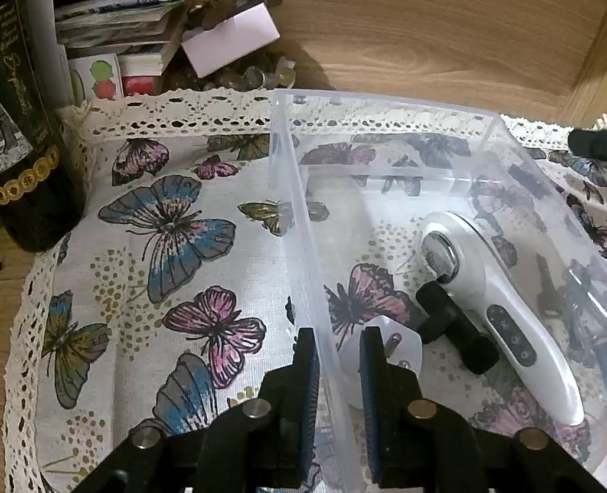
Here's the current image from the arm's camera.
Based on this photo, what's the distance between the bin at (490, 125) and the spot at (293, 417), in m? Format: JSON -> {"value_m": 0.236}
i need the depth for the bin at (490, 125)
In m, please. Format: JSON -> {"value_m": 0.224}
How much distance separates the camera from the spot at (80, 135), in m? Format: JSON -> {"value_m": 0.222}
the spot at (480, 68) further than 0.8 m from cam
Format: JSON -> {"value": false}
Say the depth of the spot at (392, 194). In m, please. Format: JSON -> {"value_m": 0.260}
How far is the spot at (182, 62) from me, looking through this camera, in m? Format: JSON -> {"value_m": 0.250}
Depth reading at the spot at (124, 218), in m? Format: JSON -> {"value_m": 0.213}
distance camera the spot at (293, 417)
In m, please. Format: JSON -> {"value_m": 0.078}
